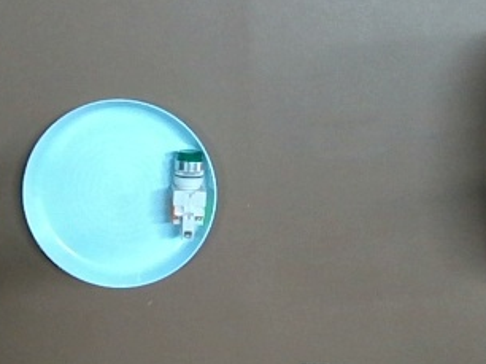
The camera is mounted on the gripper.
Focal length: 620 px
**How wide does the blue plate located at (99, 166) measure?**
7.2 in.

**Can you tell how far the blue plate located at (99, 166) is from the camera?**
23.4 in.

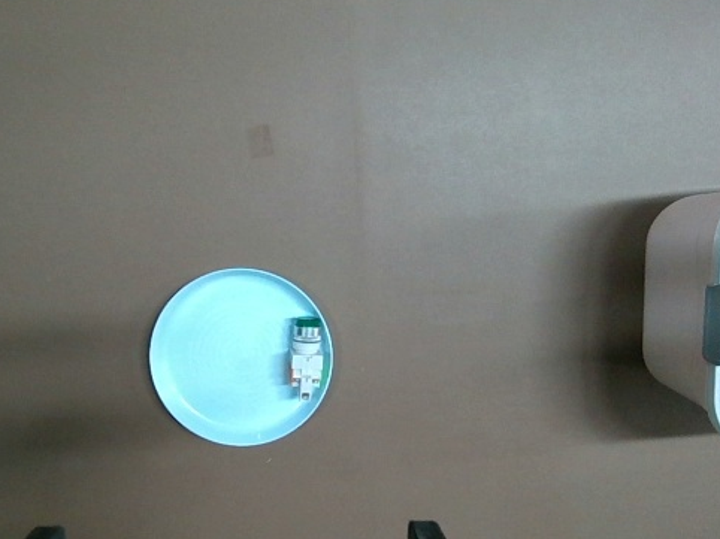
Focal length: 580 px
**Can you tell how far the blue plate located at (223, 330) is from the camera?**
23.3 in.

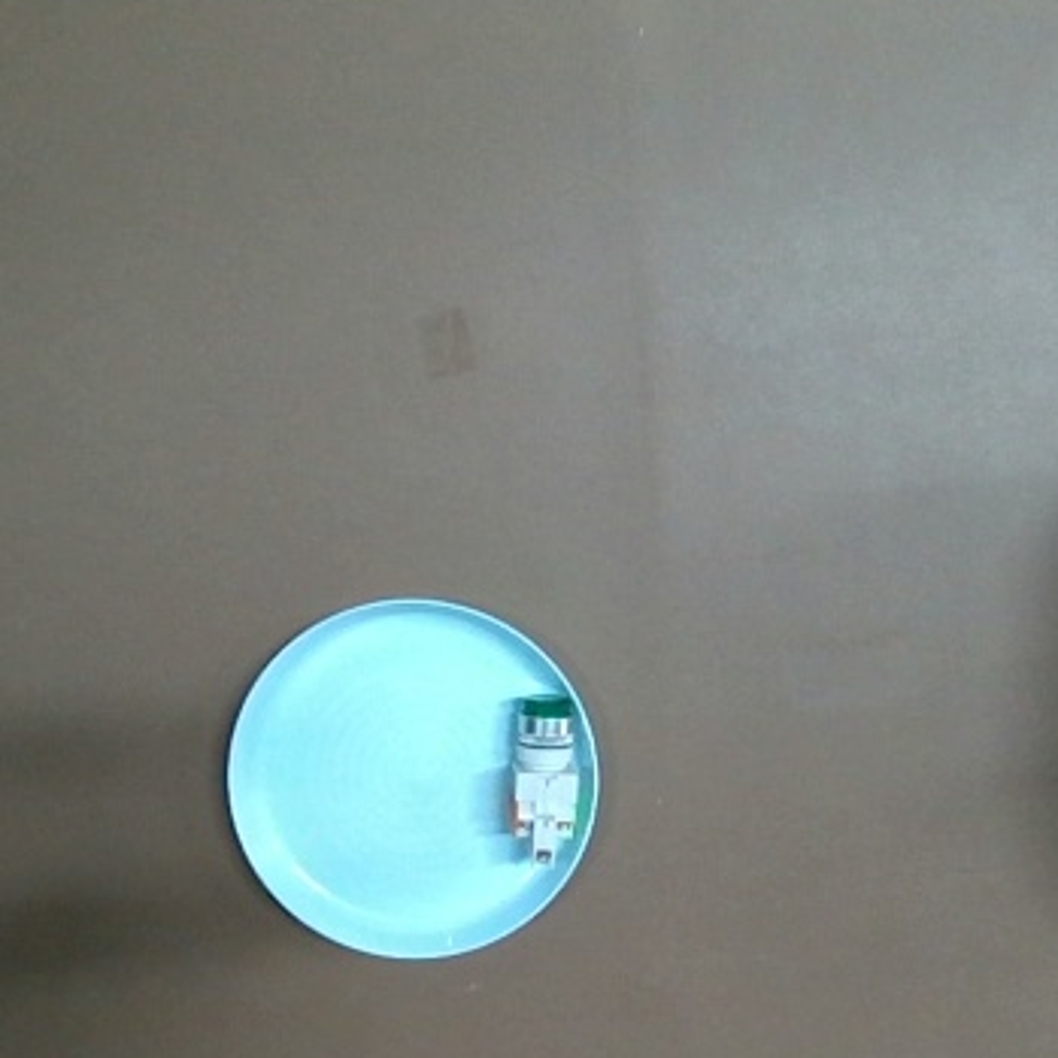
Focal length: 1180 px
**Can you tell how far the blue plate located at (374, 729) is from the camera?**
23.4 in.

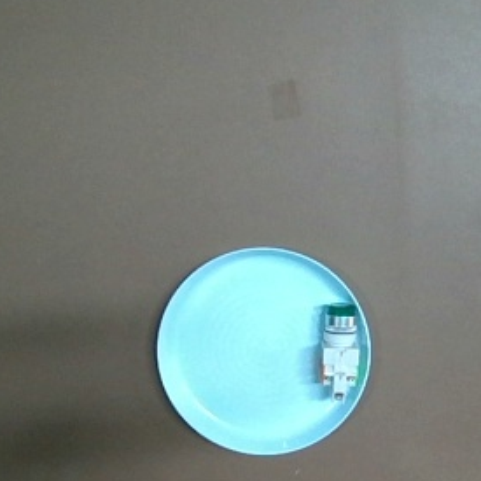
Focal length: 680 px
**Can you tell how far the blue plate located at (238, 352) is from the camera?**
23.6 in.

